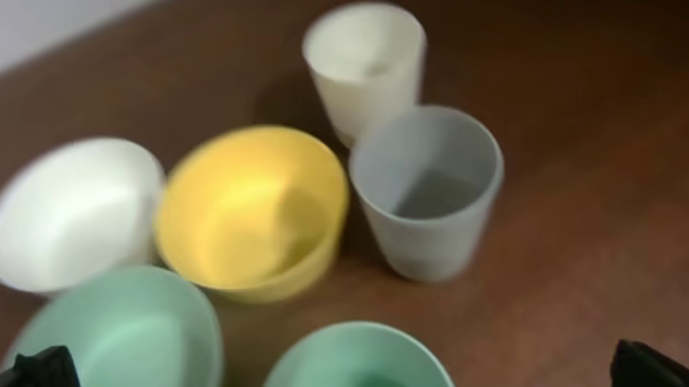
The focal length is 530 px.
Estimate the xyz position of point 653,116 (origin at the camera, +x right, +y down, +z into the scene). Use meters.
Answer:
(0.219, -0.054, 0.377)

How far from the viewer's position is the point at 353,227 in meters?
0.36

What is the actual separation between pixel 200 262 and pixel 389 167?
14.1 cm

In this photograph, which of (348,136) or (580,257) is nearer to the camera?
(580,257)

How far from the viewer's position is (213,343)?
10.99 inches

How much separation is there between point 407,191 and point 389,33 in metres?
0.11

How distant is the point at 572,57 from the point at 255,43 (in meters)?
0.28

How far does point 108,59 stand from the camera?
1.680ft

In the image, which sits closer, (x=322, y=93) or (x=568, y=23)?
(x=322, y=93)

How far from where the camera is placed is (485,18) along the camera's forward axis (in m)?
0.47

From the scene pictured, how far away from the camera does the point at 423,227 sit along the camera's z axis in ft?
0.84

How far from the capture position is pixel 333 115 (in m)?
0.36

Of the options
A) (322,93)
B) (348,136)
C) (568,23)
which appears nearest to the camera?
(322,93)

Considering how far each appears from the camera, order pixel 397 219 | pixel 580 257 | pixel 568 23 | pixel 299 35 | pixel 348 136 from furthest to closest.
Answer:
pixel 299 35
pixel 568 23
pixel 348 136
pixel 580 257
pixel 397 219

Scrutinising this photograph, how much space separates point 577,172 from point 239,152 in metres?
0.23

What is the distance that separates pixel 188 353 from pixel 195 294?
0.05m

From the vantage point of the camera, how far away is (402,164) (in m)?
0.32

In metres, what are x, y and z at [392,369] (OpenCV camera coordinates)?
(0.022, 0.081, 0.247)

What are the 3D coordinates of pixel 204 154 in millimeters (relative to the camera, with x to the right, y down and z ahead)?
(-93, -26, 348)

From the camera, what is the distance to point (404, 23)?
0.35m

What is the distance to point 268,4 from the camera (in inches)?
20.86

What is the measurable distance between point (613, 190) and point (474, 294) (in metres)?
0.12

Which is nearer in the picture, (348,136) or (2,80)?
(348,136)
